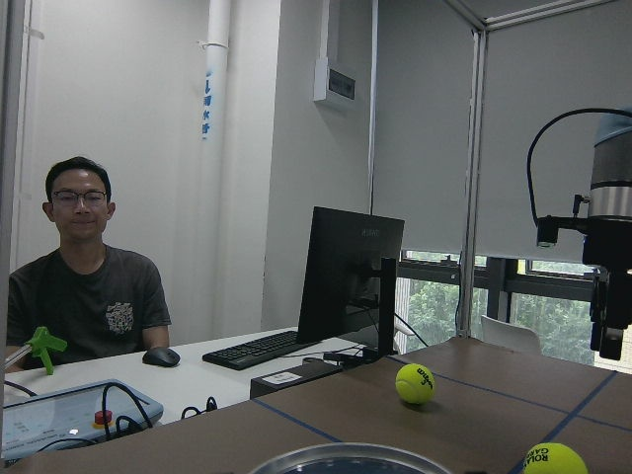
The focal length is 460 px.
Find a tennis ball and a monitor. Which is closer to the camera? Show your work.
Tennis ball: at (413, 380), depth: about 79.6 cm
Monitor: at (354, 251), depth: about 118.0 cm
Comparison: 79.6 < 118.0
Closer: tennis ball
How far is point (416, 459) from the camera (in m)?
0.579
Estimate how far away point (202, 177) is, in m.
2.546
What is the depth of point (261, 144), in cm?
244.2
